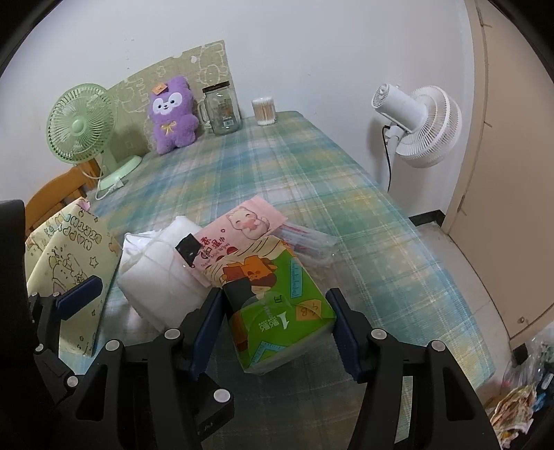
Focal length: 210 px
measured depth of the green tissue pack at (277,308) (cm) = 10
deeper of point (266,172) and point (382,140) = point (382,140)
the green tissue pack at (277,308) to point (382,140) straight line (cm) = 82
depth reading for point (311,151) (cm) = 33
camera depth of point (108,157) (cm) = 46
point (315,190) depth value (cm) = 25
depth at point (163,112) (cm) = 44
point (169,211) distance to camera (cm) = 28
